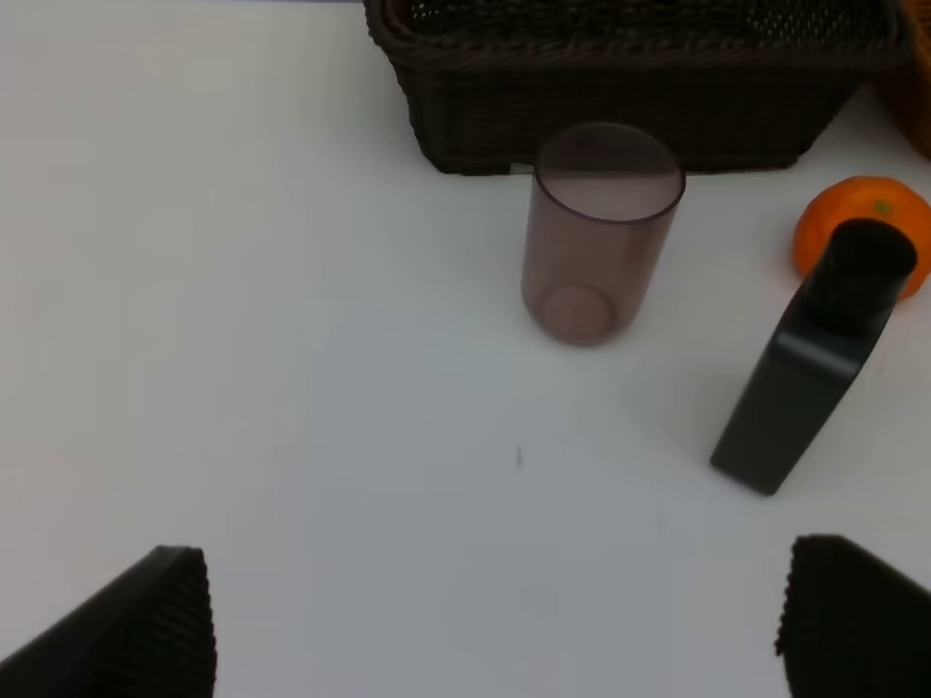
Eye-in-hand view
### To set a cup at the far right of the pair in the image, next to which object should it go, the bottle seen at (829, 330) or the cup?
the bottle

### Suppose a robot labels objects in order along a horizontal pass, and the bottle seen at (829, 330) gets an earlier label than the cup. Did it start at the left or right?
right

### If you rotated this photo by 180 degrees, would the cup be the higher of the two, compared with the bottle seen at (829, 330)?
no

